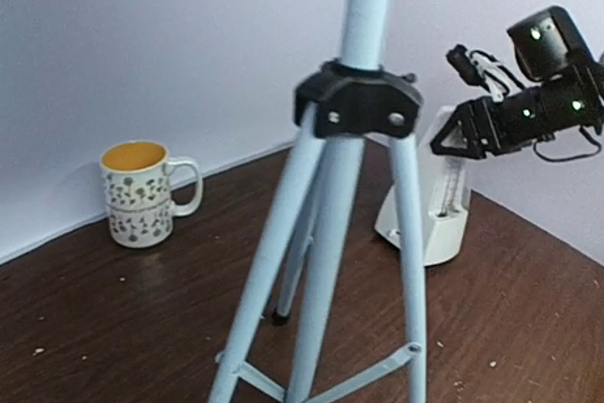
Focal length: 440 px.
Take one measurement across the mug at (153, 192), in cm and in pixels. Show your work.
Physical size ~ 13.2 cm
Edges: (147, 142), (160, 241)
Size in the image = sqrt((160 - 147)**2 + (241 - 142)**2) = 100 px
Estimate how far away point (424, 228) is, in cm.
55.1
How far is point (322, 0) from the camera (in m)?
0.74
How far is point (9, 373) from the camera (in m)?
0.39
